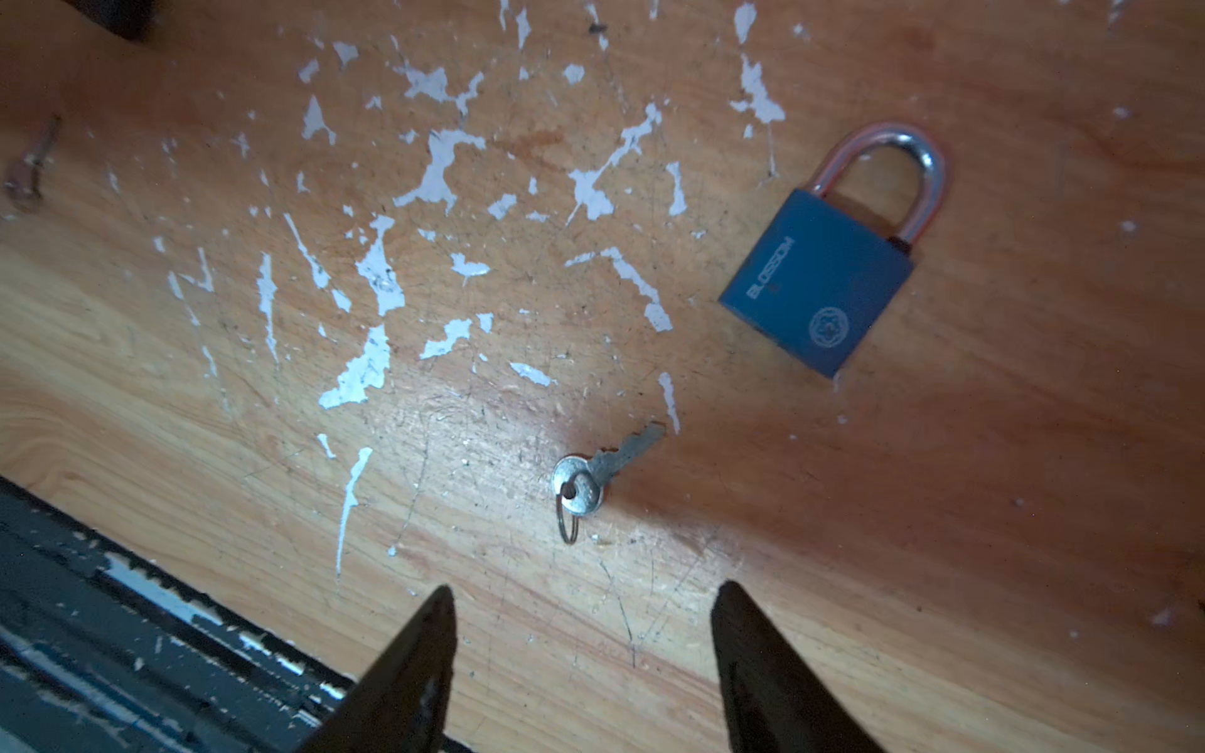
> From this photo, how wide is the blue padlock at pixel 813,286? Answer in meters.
0.036 meters
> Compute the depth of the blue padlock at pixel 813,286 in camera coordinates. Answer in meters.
0.114 meters
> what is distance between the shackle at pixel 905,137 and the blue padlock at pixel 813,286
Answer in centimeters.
4.5 centimeters
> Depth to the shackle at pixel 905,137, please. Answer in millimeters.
113 millimeters
